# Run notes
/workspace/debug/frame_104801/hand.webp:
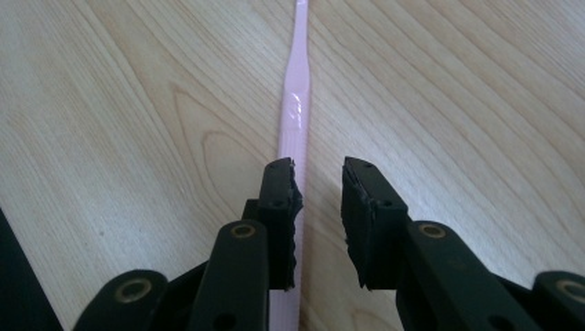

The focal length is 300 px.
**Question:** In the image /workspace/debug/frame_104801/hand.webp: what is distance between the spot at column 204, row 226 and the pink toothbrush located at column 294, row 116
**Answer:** around 6.4 centimeters

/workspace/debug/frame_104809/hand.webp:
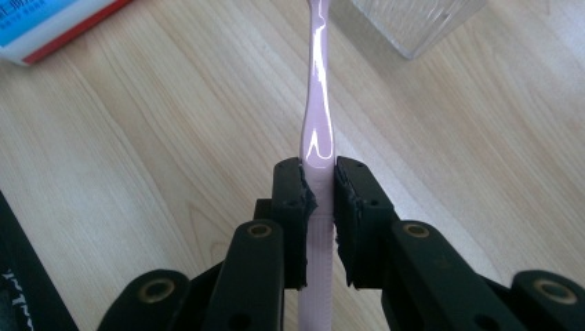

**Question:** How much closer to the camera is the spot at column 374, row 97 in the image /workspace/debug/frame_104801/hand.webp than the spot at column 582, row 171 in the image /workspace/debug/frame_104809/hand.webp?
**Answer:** 5.9 centimeters

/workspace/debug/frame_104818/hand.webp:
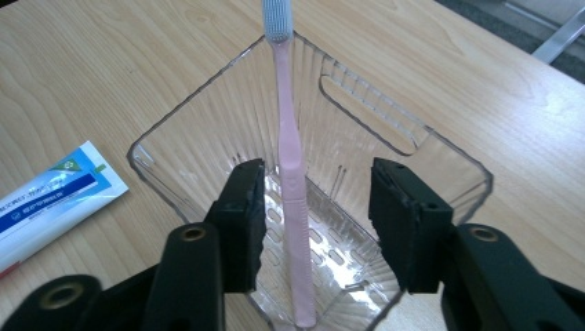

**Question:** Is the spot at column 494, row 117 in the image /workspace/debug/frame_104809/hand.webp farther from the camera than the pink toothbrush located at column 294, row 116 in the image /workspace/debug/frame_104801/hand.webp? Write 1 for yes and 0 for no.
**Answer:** 1

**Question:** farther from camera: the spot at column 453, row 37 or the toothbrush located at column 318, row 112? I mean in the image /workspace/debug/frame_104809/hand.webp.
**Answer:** the spot at column 453, row 37

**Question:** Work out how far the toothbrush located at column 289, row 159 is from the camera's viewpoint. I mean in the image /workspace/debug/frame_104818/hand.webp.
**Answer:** around 14.2 centimeters

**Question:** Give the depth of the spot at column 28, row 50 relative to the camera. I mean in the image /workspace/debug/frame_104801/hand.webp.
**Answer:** around 16.0 centimeters

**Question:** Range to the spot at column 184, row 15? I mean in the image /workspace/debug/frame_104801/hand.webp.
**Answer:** around 15.5 centimeters

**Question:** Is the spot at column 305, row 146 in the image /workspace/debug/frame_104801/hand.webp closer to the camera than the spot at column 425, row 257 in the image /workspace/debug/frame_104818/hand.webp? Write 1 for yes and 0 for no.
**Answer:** 0

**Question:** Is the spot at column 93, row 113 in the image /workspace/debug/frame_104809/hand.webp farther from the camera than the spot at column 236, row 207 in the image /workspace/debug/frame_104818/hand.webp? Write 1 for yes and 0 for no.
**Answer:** 1

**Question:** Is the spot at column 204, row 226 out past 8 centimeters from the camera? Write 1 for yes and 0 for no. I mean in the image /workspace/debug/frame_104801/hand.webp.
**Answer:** 1

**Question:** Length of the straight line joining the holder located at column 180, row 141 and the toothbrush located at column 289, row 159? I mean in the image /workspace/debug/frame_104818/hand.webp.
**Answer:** around 5.0 centimeters

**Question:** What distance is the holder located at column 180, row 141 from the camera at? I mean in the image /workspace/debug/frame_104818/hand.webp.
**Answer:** around 13.5 centimeters

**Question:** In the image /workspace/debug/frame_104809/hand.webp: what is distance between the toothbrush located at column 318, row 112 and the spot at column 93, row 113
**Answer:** around 18.7 centimeters

